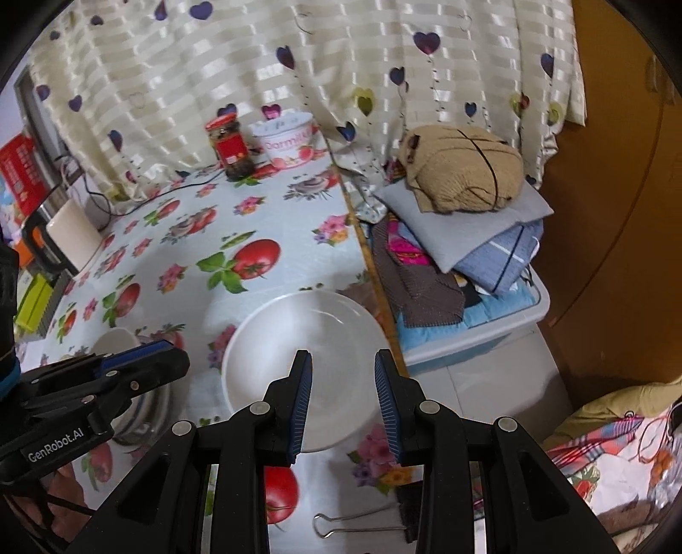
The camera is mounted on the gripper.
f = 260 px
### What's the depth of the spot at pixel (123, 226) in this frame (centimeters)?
50

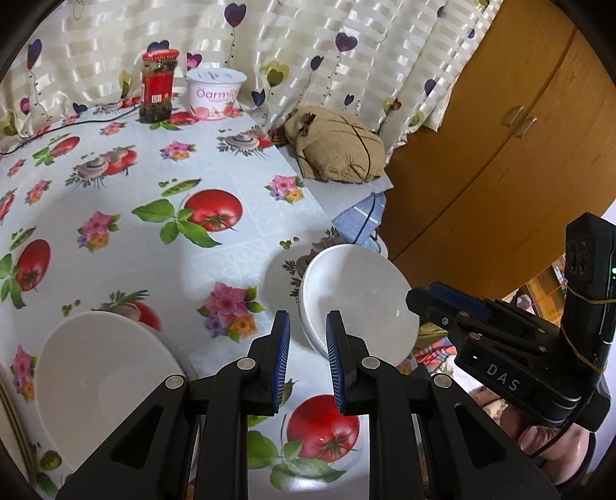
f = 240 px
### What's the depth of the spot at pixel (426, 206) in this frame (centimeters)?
81

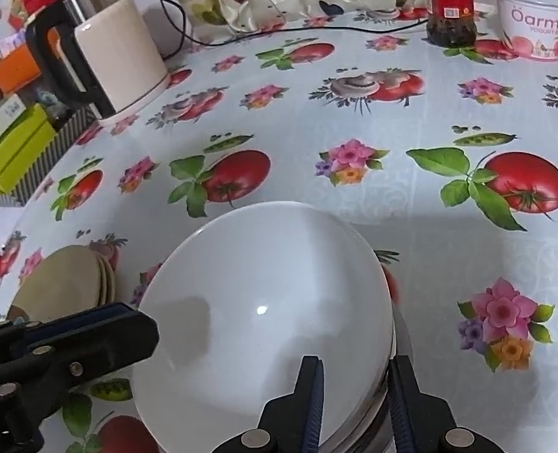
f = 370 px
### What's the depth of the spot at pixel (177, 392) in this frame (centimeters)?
15

